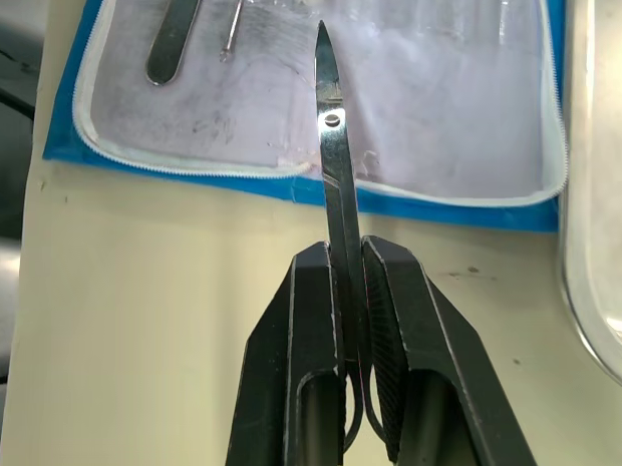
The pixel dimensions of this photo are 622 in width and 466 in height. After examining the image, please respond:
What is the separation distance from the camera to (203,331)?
137mm

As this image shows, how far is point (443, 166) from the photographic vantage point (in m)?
0.150

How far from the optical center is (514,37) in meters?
0.164

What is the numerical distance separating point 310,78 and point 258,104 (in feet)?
0.072

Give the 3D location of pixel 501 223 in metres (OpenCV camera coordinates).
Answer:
(0.072, -0.003, 0.149)

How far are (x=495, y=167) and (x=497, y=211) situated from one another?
1.7 cm

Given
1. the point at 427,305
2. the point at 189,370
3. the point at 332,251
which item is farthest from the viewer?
the point at 189,370

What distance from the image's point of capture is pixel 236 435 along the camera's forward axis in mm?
54

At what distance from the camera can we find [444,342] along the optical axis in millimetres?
62

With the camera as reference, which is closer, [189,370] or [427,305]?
[427,305]

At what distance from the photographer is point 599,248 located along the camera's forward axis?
0.155 meters

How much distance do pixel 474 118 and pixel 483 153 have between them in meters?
0.015

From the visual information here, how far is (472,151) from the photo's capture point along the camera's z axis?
0.497 ft

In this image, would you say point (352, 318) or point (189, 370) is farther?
point (189, 370)

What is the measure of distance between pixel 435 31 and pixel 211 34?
8.9 cm

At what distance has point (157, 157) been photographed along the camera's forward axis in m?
0.136

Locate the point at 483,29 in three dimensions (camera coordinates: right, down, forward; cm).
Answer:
(7.2, -8.6, 16.2)

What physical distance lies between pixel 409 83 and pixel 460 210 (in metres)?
0.053

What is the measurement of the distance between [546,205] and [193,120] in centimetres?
13.8

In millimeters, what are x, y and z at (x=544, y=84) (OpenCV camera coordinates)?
(99, -63, 163)

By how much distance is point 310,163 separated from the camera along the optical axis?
0.464 feet

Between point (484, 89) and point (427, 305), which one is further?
point (484, 89)

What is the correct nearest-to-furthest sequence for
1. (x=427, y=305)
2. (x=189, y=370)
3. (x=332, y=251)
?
(x=427, y=305) < (x=332, y=251) < (x=189, y=370)
